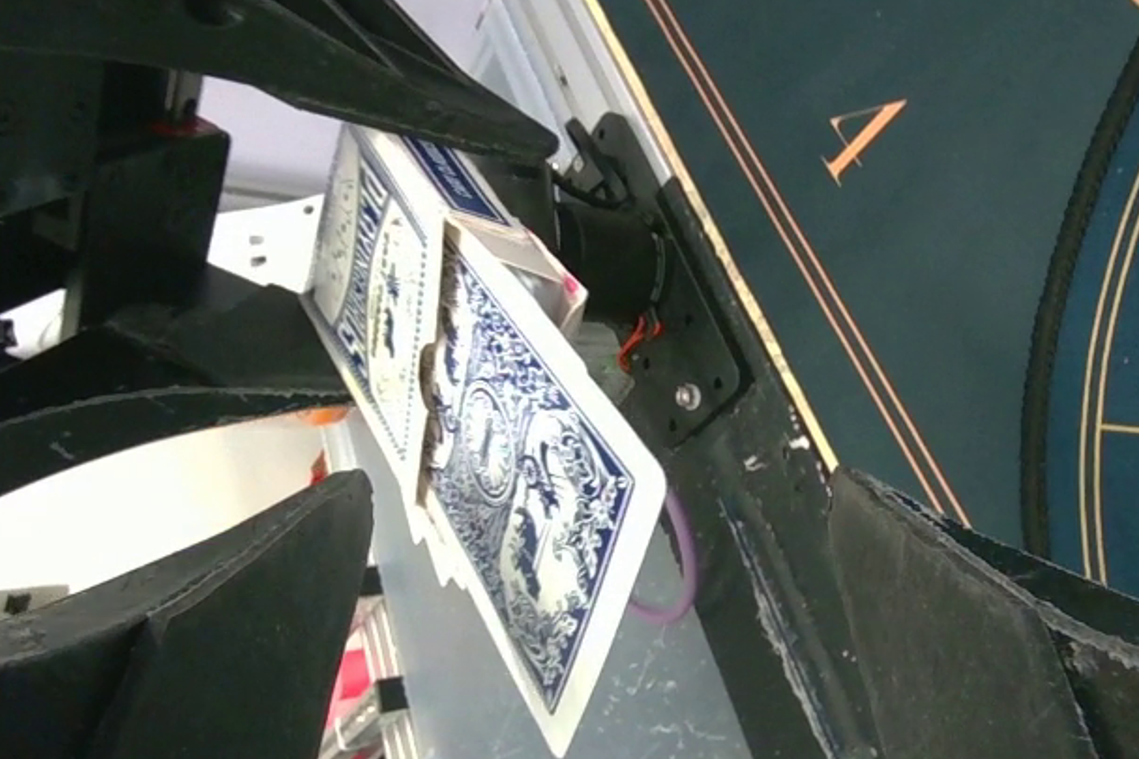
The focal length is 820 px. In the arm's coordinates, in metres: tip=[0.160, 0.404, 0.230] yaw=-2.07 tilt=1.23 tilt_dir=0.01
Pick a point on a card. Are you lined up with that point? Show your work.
Card: pixel (544, 476)
Going straight down, the gripper lands at: (590, 528)
Offset right in the image ~ 0.014 m (as if seen from straight overhead; perspective puts the point's pixel left of the landing spot)
Offset up in the image ~ 0.008 m
Image right, in the arm's axes = (cos(yaw), sin(yaw)) = (cos(-2.07), sin(-2.07)) = (-0.479, -0.878)
Image up, in the arm's axes = (-sin(yaw), cos(yaw)) = (0.878, -0.479)
Move = offset right * image right + offset up * image up = 0.014 * (-0.479, -0.878) + 0.008 * (0.878, -0.479) = (0.000, -0.016) m
Goal = tip + move = (0.160, 0.404) + (0.000, -0.016) = (0.160, 0.388) m
Distance to move = sqrt(0.000**2 + (-0.016)**2) = 0.016 m
Lined up (within 0.02 m)? 0.016 < 0.02, so yes
